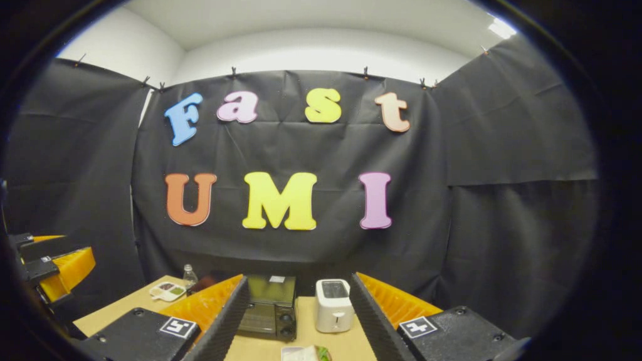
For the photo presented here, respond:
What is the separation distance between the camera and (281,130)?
95.6 centimetres

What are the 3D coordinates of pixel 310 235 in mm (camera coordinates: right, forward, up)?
(-47, 883, -287)

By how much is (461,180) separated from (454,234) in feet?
1.05

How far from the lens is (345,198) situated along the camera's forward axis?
0.93 meters

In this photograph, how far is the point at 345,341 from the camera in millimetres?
427

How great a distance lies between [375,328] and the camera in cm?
7.5

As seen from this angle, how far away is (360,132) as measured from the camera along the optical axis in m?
0.98

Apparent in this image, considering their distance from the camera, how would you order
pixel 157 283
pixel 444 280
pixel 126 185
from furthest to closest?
pixel 444 280 → pixel 126 185 → pixel 157 283

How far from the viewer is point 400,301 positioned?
9.0 cm

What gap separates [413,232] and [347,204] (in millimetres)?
397

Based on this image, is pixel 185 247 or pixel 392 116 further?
pixel 392 116

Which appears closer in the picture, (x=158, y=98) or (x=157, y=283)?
(x=157, y=283)

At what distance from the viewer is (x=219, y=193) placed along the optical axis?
0.88m

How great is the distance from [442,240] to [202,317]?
45.27 inches

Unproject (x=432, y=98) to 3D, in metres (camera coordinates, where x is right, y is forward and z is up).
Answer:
(0.749, 1.044, 0.624)

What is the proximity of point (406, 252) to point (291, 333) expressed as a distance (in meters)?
0.71

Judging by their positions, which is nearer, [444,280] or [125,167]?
[125,167]

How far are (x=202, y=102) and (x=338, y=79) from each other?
809 mm

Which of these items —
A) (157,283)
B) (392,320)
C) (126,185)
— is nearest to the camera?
(392,320)

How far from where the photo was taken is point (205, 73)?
3.449ft

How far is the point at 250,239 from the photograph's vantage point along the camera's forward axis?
0.86 m

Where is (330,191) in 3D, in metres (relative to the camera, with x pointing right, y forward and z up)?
(0.046, 0.936, -0.058)

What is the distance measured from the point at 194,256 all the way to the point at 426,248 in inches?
47.99
